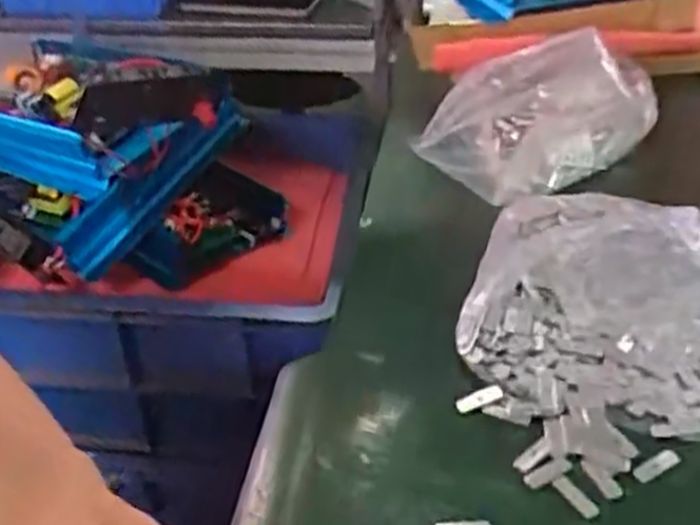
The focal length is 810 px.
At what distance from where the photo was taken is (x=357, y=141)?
966mm

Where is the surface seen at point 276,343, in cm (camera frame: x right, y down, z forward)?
(-6.4, 7.0, 70.7)

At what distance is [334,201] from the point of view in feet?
2.768

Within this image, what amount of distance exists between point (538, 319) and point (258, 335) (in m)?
0.312

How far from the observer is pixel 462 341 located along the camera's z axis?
0.451 m

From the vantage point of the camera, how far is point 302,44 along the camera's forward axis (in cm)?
90.1

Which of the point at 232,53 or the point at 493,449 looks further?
the point at 232,53

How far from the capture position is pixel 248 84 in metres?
0.966

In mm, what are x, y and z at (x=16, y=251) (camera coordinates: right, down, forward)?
(-280, -9, 684)

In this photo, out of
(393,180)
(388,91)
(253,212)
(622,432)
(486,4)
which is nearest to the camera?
(622,432)

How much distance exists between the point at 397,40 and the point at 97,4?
0.329 m

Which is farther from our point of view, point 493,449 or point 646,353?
point 646,353

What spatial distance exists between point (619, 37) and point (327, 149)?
44.4 cm

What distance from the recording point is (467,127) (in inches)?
22.76

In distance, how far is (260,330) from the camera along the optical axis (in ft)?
2.342

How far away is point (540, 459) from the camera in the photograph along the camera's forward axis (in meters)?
0.395

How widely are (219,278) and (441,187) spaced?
333 mm

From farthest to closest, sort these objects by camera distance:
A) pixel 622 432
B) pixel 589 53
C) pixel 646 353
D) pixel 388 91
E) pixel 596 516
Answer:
1. pixel 388 91
2. pixel 589 53
3. pixel 646 353
4. pixel 622 432
5. pixel 596 516

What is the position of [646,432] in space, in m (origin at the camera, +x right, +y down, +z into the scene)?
(0.150, 0.086, 0.406)

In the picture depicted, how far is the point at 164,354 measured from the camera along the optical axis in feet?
2.376

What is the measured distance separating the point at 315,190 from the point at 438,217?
298 mm

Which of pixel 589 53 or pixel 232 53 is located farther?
pixel 232 53
